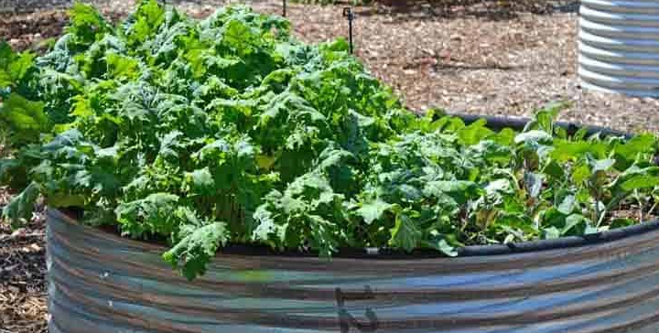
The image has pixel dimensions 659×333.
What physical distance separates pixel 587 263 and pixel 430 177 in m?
0.36

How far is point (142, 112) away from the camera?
8.82 ft

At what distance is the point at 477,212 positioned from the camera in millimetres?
2870

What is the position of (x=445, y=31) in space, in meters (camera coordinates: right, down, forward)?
(0.93, -1.08, 10.40)

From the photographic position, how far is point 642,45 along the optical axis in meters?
7.95

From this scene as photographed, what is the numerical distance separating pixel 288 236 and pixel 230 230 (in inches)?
8.4

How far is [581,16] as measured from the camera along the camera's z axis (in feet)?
27.1

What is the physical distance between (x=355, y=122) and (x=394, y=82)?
571cm

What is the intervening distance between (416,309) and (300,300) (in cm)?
22

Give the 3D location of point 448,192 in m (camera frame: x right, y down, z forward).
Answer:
(0.24, 0.05, 2.65)

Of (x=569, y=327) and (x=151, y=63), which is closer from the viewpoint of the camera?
(x=569, y=327)

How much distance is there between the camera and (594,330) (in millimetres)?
2627

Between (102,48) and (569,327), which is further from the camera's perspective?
(102,48)

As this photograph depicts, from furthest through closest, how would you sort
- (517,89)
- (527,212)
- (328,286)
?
1. (517,89)
2. (527,212)
3. (328,286)

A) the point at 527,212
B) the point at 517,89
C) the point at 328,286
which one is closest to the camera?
the point at 328,286

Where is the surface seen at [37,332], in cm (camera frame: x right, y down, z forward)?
(-98, 56, 435)

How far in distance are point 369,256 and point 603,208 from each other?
0.80m

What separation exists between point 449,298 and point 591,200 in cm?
73

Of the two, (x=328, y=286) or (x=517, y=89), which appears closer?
(x=328, y=286)

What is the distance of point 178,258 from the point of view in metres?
2.40

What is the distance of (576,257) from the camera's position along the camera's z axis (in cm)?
257

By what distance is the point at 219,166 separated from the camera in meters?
2.56

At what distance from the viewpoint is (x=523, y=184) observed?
3284 millimetres
